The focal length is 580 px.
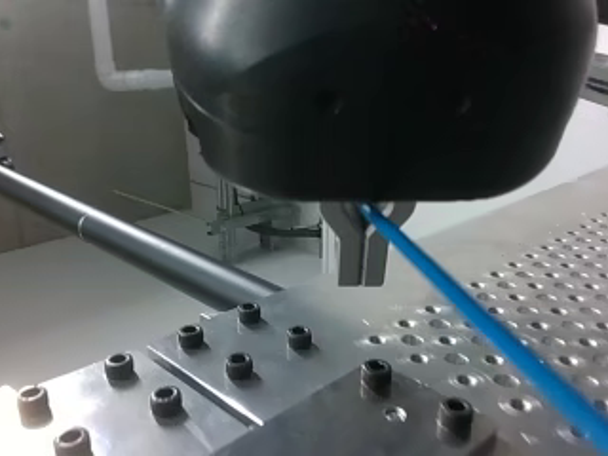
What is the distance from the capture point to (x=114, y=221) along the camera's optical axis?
1.500 ft

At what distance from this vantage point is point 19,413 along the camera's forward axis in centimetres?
18.2

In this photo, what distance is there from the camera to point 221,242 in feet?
6.86

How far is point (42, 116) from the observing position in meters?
2.20

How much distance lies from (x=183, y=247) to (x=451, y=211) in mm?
1159

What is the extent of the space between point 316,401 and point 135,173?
248.5 centimetres

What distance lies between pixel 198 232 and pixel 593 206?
6.813 ft

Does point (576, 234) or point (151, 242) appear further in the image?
point (151, 242)

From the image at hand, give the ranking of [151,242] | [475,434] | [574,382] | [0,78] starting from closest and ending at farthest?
1. [475,434]
2. [574,382]
3. [151,242]
4. [0,78]

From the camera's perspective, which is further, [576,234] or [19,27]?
[19,27]

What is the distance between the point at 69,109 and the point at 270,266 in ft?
3.32

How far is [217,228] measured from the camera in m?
1.99

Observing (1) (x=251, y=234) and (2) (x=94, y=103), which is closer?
(1) (x=251, y=234)

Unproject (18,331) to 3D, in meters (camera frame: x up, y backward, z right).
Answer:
(-0.291, -1.639, -0.802)

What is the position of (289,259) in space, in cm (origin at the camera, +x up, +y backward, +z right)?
(-11.4, -210.0, -5.2)

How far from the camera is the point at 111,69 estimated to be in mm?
1667

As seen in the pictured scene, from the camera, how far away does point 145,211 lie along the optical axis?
2.60 m

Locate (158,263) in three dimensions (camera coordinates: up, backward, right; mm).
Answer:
(-25, -404, -101)

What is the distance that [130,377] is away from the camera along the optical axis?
203 millimetres

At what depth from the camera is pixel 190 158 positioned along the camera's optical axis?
2702 millimetres

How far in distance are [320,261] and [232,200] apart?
1.258ft

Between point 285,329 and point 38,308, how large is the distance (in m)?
1.75

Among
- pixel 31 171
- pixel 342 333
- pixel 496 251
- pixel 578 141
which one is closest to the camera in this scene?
pixel 342 333
